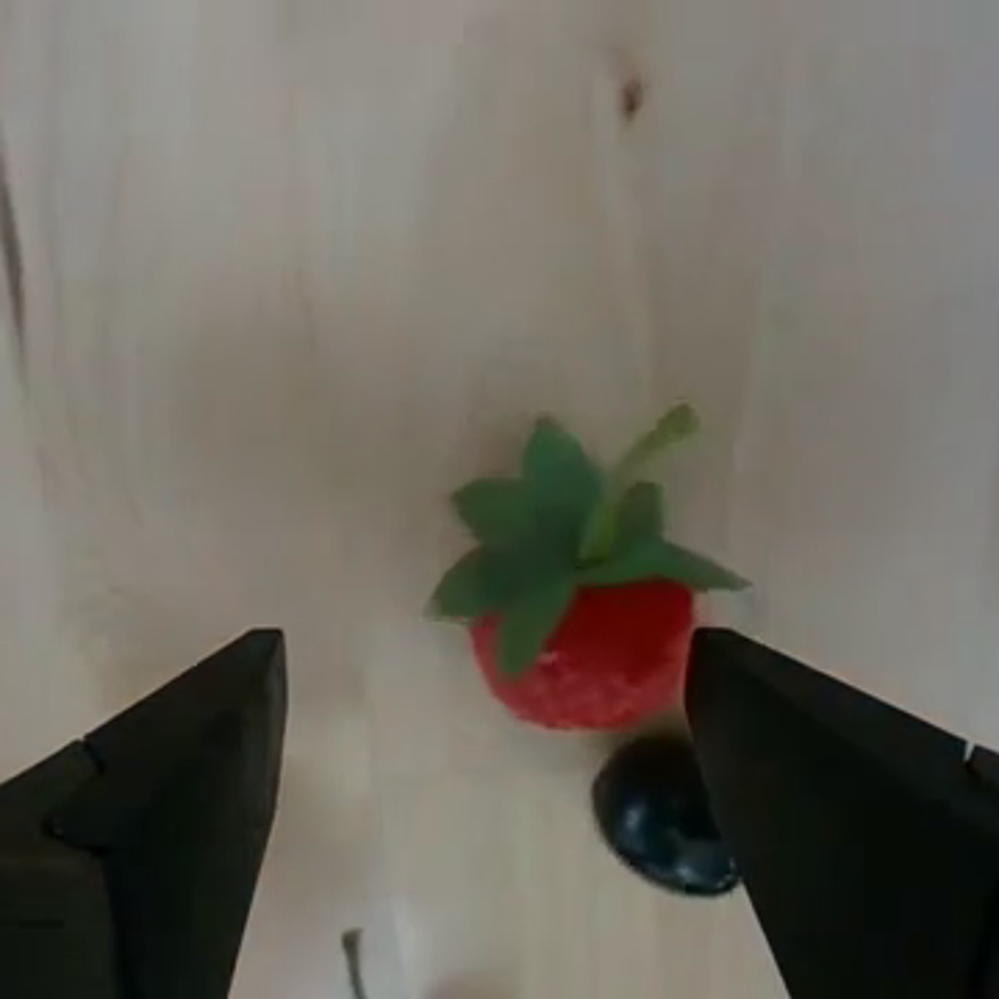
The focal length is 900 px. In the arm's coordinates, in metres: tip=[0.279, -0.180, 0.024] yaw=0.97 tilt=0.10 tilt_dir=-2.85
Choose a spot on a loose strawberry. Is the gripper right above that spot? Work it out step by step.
Loose strawberry: pixel (589, 625)
Spot straight below the gripper: (465, 592)
Gap right in the picture ≈ 0.016 m
Gap up in the picture ≈ -0.001 m
Picture right, in the arm's axes = (cos(yaw), sin(yaw)) = (cos(0.97), sin(0.97)) = (0.565, 0.825)
Picture up, in the arm's axes = (-sin(yaw), cos(yaw)) = (-0.825, 0.565)
Move = gap right * picture right + gap up * picture up = 0.016 * (0.565, 0.825) + (-0.001) * (-0.825, 0.565) = (0.010, 0.013) m
Target = tip + move = (0.279, -0.180) + (0.010, 0.013) = (0.289, -0.167) m
Distance to move = sqrt(0.010^2 + 0.013^2) = 0.016 m
Lined up (within 0.02 m)? 0.016 < 0.02, so yes
